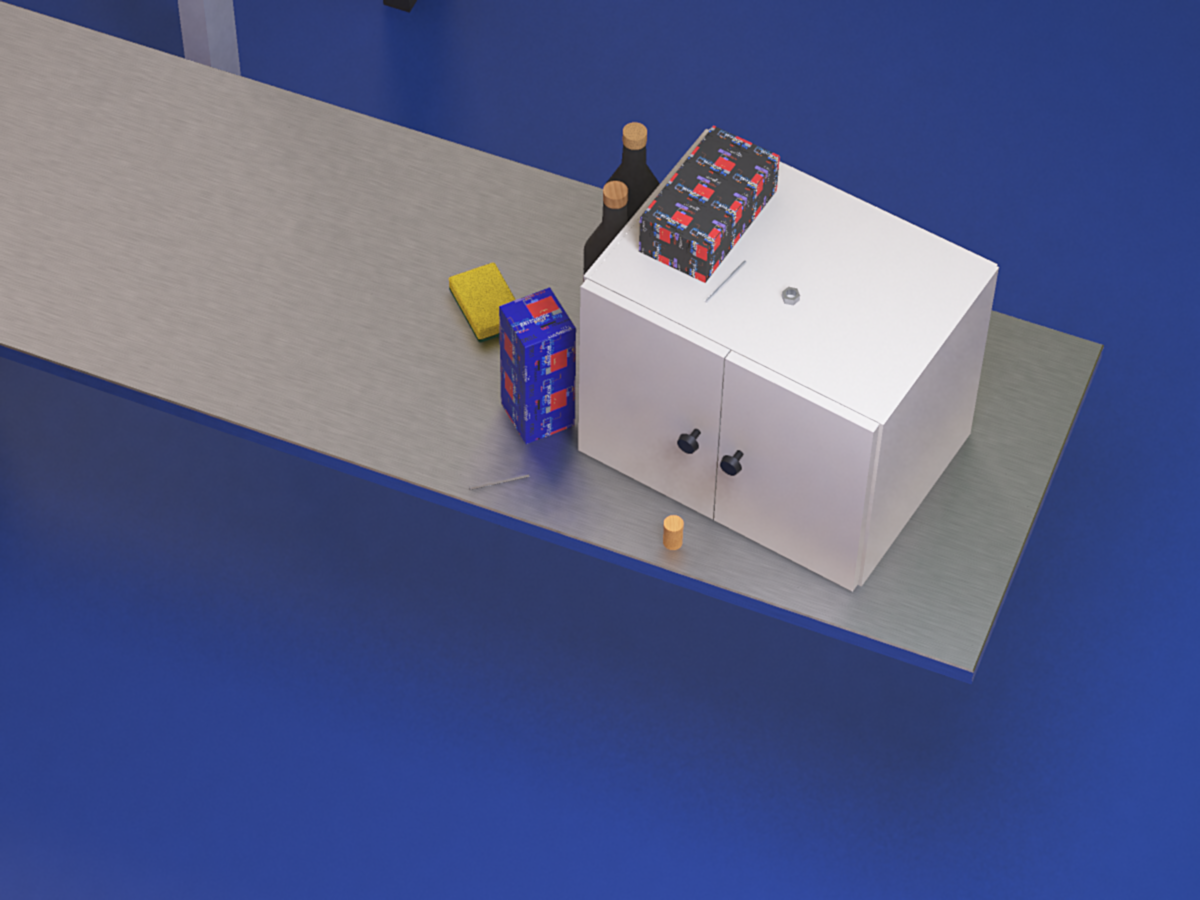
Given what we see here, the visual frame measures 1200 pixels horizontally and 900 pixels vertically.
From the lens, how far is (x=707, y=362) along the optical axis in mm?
3878

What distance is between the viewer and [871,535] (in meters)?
3.98

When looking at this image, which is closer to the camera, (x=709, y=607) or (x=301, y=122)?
(x=301, y=122)

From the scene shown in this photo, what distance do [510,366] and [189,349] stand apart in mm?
445

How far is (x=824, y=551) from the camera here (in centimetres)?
402.2

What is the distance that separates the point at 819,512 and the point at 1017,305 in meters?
1.37

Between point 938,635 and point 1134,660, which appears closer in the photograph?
point 938,635

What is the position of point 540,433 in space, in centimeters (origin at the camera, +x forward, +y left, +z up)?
(417.7, 7.5, 2.1)

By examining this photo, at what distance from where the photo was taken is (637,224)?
13.030 feet

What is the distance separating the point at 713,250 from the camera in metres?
3.89

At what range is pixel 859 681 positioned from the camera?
15.799 feet

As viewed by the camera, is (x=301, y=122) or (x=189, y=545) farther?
(x=189, y=545)

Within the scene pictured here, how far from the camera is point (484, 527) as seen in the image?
497.1 cm

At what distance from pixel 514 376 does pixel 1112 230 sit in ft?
5.13

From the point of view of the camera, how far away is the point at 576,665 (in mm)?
4826

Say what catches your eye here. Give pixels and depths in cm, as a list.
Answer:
- sponge (481, 298): 429.2 cm
- cylinder (673, 532): 405.7 cm

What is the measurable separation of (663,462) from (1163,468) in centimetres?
124.7

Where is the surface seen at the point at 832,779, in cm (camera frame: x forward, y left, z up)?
(471.6, -33.1, -47.0)
